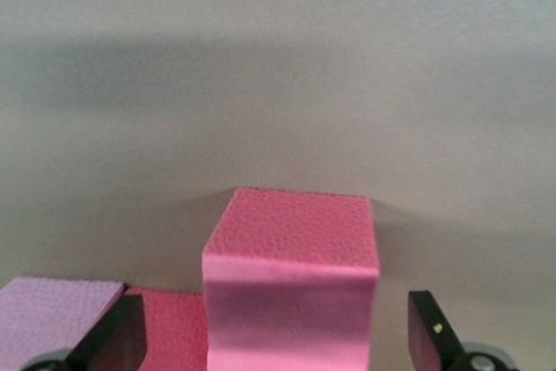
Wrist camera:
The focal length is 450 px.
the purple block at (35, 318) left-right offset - left 11.1 cm
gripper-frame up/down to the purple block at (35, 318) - down 2.6 cm
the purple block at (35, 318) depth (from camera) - 19.9 cm
